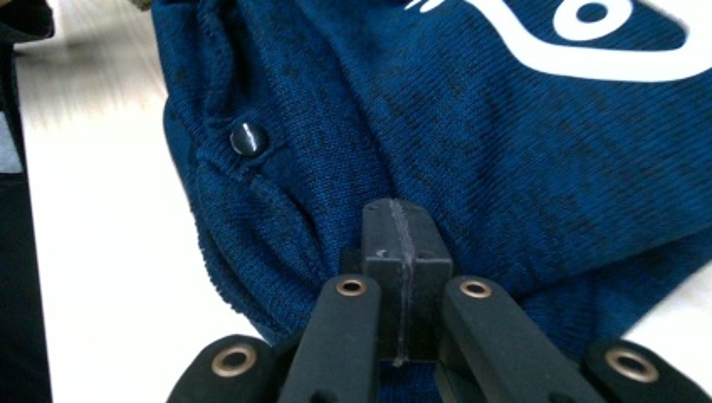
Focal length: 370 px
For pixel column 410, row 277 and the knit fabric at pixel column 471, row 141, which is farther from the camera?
the knit fabric at pixel column 471, row 141
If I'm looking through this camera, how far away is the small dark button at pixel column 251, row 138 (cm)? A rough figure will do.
15 centimetres
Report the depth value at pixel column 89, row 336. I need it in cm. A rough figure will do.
14 centimetres
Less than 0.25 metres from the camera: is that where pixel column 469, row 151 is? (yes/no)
yes
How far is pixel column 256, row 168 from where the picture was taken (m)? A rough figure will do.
0.15 metres
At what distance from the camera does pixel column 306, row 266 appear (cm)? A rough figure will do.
12 centimetres
